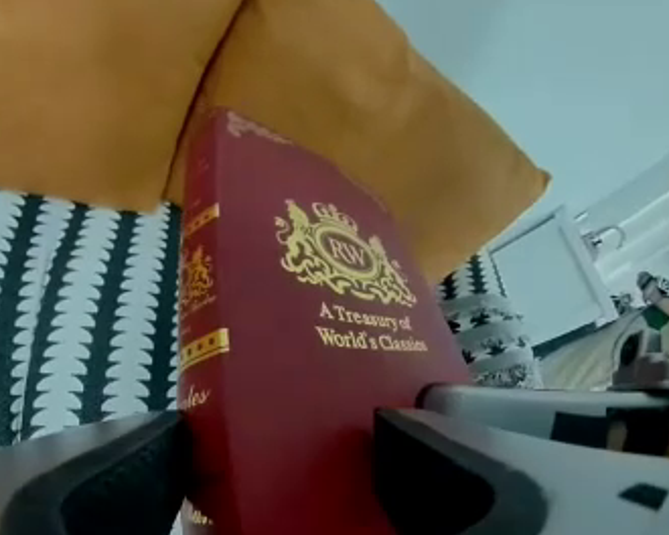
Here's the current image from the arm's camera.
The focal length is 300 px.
the spot at [382, 25] camera distance	262 mm
the spot at [481, 215] camera distance	424 mm
the spot at [159, 213] camera distance	353 mm
the spot at [191, 55] camera distance	217 mm
the spot at [155, 193] camera distance	320 mm
the spot at [347, 296] camera distance	121 mm
sensor-to-spot at [296, 67] distance	267 mm
